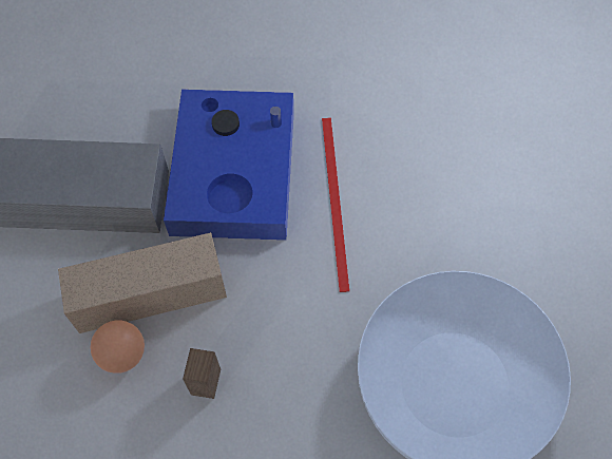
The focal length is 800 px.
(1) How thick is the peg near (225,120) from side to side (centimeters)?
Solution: 3.4
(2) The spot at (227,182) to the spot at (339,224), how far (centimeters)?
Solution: 14.4
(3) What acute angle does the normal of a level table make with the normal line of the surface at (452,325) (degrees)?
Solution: 25
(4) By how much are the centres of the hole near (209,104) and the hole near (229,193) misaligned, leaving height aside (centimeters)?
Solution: 13.0
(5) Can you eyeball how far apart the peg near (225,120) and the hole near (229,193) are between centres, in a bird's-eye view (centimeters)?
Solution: 9.7
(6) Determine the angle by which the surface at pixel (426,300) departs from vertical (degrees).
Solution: 47
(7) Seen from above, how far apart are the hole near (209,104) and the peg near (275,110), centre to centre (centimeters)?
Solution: 8.8
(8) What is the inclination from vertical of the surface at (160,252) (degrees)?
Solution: 90
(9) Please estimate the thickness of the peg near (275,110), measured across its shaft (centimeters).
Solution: 1.3
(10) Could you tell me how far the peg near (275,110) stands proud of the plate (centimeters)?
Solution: 2.6
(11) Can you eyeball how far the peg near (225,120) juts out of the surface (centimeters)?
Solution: 0.8
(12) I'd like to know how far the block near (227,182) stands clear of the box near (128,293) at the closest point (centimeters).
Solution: 2.5
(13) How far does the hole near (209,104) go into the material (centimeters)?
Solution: 1.2
